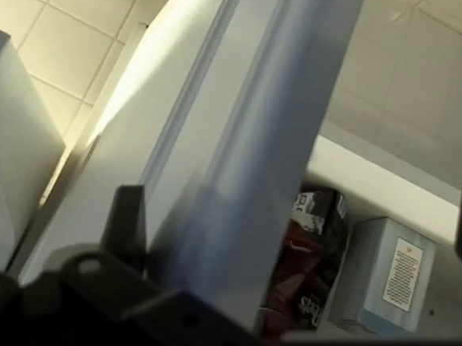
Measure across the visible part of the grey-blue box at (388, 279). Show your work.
Physical size: about 9.8 cm
Opposite edges: (344, 265), (425, 291)
Size in pixels = sqrt((425 - 344)^2 + (291 - 265)^2) = 85 px
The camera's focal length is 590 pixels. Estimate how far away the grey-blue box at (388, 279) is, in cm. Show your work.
Distance = focal length * physical size / size in pixels = 590 * 9.8 / 85 = 68.0 cm
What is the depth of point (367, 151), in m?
0.60
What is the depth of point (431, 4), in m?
1.04
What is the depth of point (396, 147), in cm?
97.0
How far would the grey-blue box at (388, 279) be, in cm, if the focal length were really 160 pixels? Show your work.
Distance = focal length * physical size / size in pixels = 160 * 9.8 / 85 = 18.4 cm
